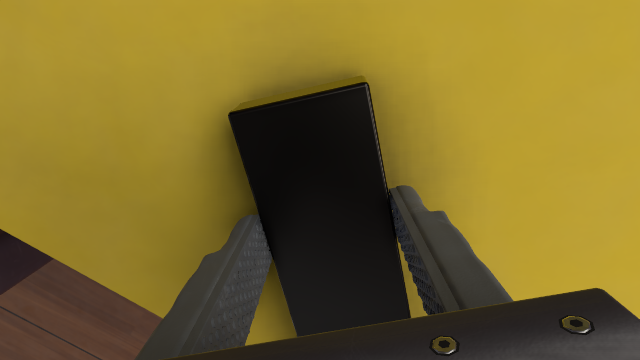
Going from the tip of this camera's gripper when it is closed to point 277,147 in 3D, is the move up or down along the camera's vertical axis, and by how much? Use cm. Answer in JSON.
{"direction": "up", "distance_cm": 3.5}

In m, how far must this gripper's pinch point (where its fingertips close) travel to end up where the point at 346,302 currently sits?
0.042

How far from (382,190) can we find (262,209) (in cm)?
5.4

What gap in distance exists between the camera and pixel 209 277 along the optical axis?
12.8 centimetres

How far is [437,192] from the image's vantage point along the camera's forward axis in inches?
7.75

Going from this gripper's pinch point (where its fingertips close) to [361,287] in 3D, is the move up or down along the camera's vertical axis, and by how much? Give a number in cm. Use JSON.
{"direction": "down", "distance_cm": 3.1}

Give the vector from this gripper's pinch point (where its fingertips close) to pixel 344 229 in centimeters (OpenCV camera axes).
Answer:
(0.7, 0.2, -0.6)

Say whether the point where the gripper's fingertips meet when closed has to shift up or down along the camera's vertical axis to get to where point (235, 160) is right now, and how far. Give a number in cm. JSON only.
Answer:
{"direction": "up", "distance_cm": 3.1}

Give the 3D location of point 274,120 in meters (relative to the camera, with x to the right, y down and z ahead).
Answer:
(-0.019, -0.025, 0.161)

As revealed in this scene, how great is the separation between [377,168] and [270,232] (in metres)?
0.057

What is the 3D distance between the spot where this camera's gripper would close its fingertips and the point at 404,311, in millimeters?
59

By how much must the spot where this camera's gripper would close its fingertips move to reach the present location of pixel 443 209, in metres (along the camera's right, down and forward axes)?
(0.059, -0.006, 0.016)

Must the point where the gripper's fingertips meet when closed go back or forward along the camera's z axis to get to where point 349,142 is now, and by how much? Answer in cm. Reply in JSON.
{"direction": "back", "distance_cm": 2.2}

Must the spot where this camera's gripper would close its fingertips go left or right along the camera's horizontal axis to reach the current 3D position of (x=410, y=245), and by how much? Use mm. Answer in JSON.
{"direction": "right", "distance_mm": 26}

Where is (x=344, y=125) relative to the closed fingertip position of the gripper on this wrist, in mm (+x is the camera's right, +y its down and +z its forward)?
(6, -43, -24)

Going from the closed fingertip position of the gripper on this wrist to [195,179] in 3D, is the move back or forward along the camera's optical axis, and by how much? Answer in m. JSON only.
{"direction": "forward", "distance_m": 0.028}

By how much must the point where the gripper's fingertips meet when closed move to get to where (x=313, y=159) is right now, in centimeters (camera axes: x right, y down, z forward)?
(-0.7, -3.0, -1.8)

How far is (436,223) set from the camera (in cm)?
13.2

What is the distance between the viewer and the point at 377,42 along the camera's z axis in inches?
6.75

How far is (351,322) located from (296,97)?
0.115 m
